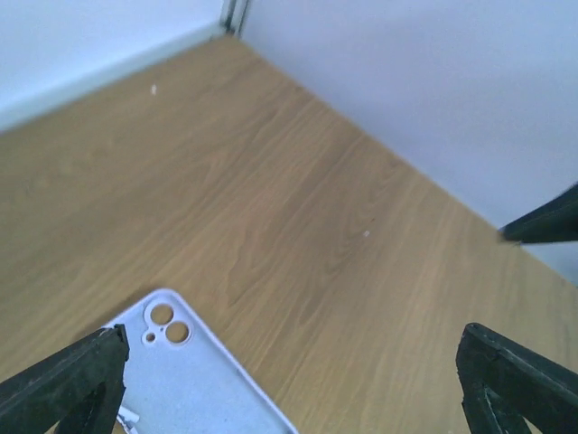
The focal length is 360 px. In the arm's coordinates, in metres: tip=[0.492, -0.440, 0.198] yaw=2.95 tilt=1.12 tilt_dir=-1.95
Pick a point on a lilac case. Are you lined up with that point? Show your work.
Lilac case: at (194, 385)
Spot straight below the gripper: (195, 426)
Gap right in the image ~ -0.004 m
Gap up in the image ~ 0.025 m
Image right, in the arm's axes = (cos(yaw), sin(yaw)) = (cos(2.95), sin(2.95)) = (-0.982, 0.190)
Image up, in the arm's axes = (-sin(yaw), cos(yaw)) = (-0.190, -0.982)
Move = gap right * image right + gap up * image up = -0.004 * (-0.982, 0.190) + 0.025 * (-0.190, -0.982) = (-0.001, -0.025) m
New position = tip + move = (0.492, -0.440) + (-0.001, -0.025) = (0.491, -0.465) m
Distance to move = sqrt((-0.001)**2 + (-0.025)**2) = 0.025 m
Lined up (within 0.02 m)? 0.025 >= 0.02, so no
